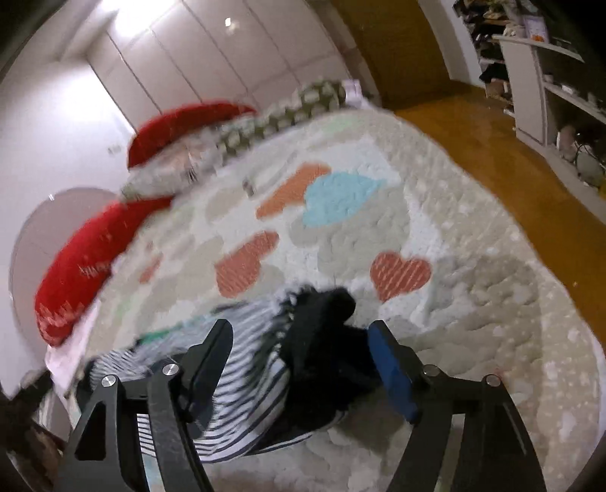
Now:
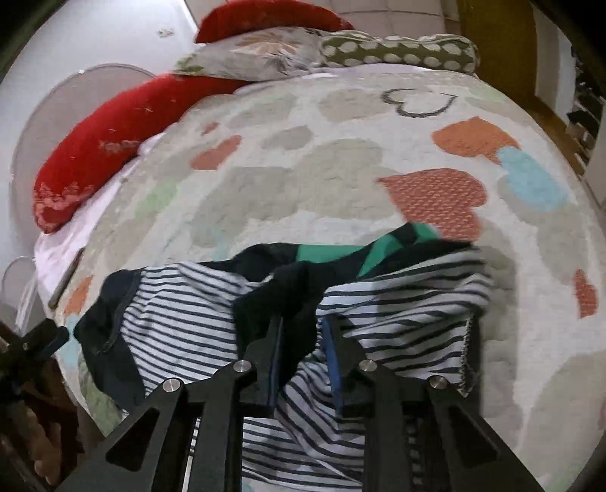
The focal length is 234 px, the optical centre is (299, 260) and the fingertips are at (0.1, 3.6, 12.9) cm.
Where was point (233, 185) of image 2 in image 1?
[154, 292]
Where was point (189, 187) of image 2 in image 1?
[136, 298]
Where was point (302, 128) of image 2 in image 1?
[191, 237]
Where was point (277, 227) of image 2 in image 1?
[167, 314]
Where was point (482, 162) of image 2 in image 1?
[287, 211]
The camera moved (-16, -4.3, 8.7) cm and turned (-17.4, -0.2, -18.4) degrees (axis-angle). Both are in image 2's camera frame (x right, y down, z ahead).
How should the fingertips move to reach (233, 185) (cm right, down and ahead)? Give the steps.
Match in image 1: (154, 292)
Lens distortion: too large to triangulate
Depth ≈ 24.1 cm
Right of the camera ≈ -7.3 cm
Down from the camera ≈ -8.3 cm
From the fingertips = (right, down, depth) - fingertips = (-7.3, -8.3, 24.1) - (0.1, 3.6, 12.9) = (-7.4, -11.9, 11.2) cm
Between the fingers? no
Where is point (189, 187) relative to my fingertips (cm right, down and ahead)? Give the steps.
Match in image 1: (136, 298)
Lens distortion: too large to triangulate
Depth ≈ 27.6 cm
Right of the camera ≈ -14.6 cm
Down from the camera ≈ -9.8 cm
From the fingertips = (right, down, depth) - fingertips = (-14.6, -9.8, 27.6) - (0.1, 3.6, 12.9) = (-14.7, -13.4, 14.7) cm
Between the fingers? no
